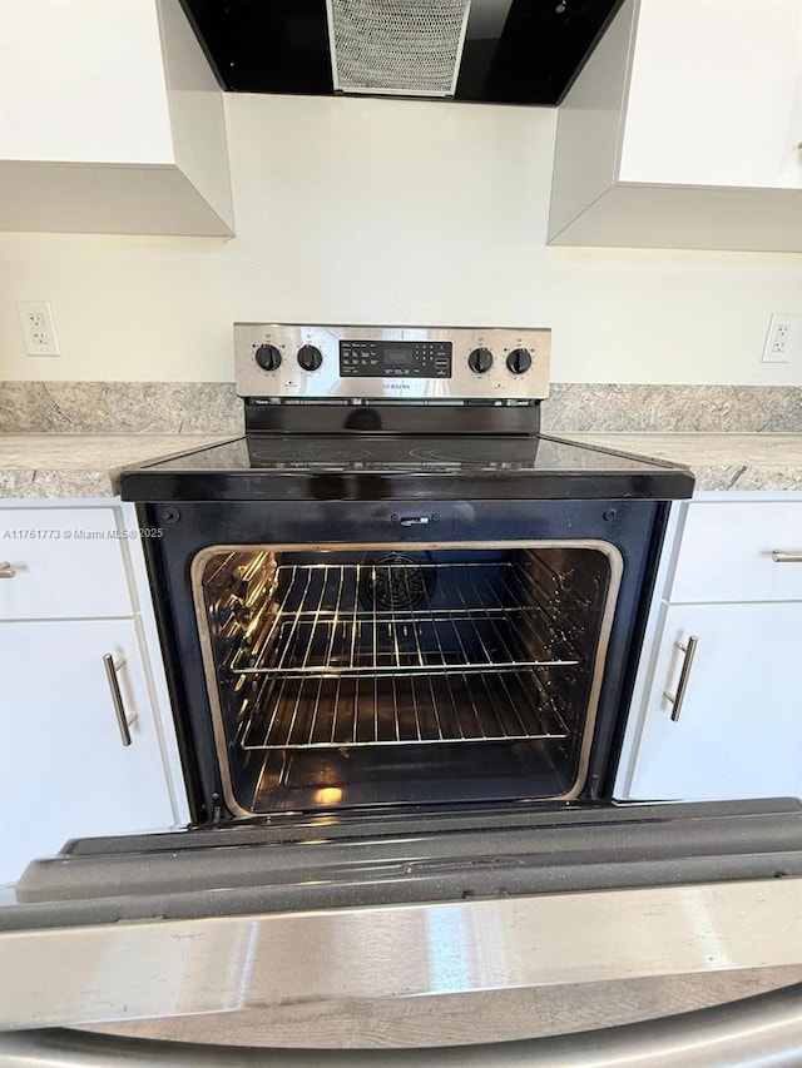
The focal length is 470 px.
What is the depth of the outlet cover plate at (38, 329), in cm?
115.8
